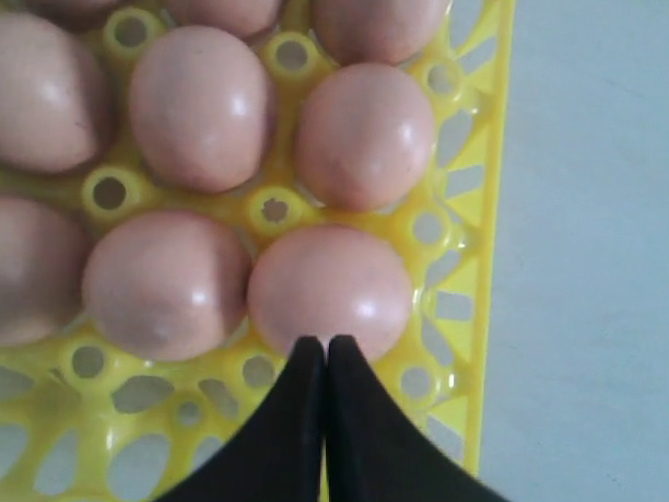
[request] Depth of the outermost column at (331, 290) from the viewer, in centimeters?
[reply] About 14.1 centimeters.
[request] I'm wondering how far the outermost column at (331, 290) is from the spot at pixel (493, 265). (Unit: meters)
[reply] About 0.103 meters.
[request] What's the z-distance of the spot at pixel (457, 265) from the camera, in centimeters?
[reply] About 18.6 centimeters.
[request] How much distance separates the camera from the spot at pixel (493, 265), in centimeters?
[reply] About 22.0 centimeters.
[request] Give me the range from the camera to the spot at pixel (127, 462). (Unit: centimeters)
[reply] About 19.1 centimeters.
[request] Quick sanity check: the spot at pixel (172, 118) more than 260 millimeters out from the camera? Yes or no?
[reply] No.
